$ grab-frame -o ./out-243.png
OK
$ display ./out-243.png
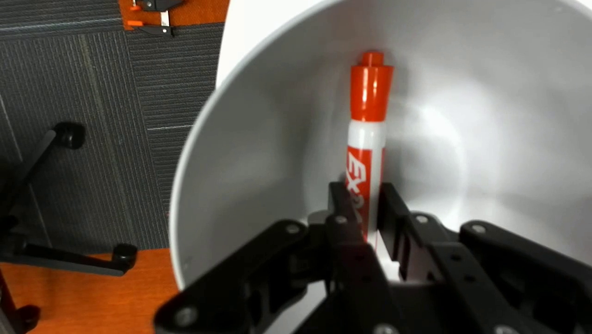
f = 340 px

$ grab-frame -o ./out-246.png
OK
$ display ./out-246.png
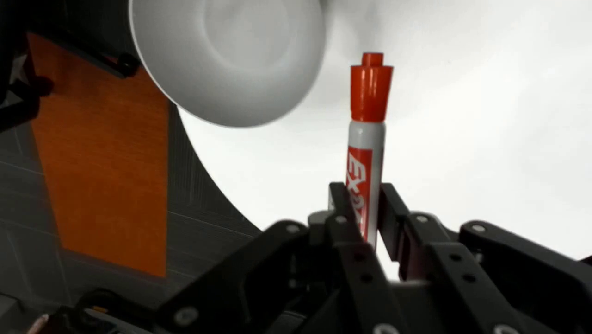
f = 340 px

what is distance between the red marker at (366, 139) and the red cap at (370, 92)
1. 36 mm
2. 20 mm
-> 2
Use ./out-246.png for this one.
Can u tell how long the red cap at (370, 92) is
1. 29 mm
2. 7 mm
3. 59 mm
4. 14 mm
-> 1
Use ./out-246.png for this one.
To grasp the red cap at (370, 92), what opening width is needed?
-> 16 mm
